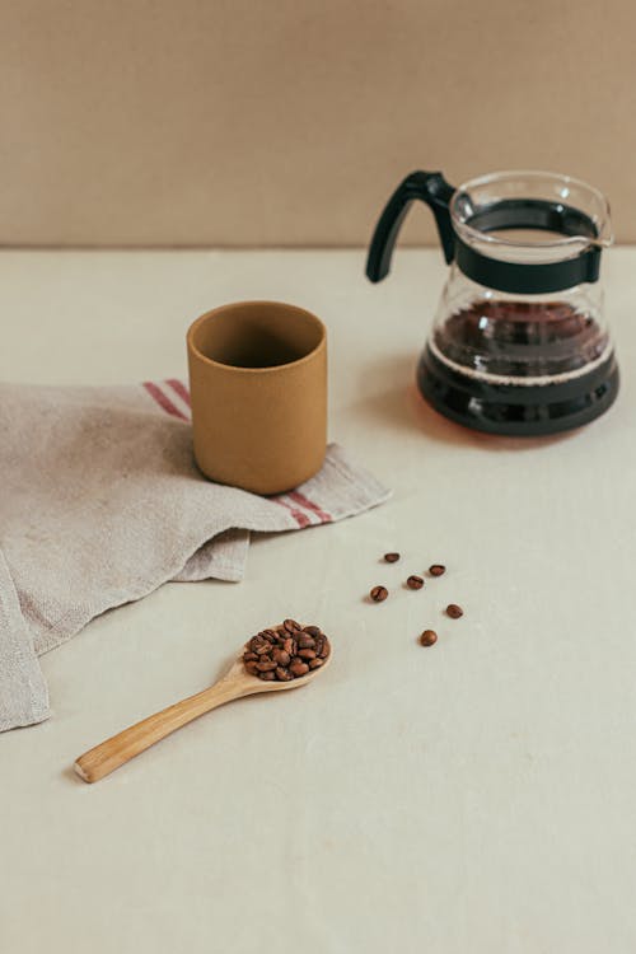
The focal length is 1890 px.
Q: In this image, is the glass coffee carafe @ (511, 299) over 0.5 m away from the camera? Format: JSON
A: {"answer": true}
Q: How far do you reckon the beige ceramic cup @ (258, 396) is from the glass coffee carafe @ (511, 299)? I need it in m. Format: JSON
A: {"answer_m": 0.190}
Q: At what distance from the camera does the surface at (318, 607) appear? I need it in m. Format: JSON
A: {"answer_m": 0.958}
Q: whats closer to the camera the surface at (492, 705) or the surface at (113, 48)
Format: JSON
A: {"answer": "surface at (492, 705)"}
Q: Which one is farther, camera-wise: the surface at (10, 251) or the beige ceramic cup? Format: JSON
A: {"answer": "surface at (10, 251)"}
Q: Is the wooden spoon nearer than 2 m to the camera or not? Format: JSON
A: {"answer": true}
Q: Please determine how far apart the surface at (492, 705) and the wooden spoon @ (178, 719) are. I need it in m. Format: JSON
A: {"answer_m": 0.149}
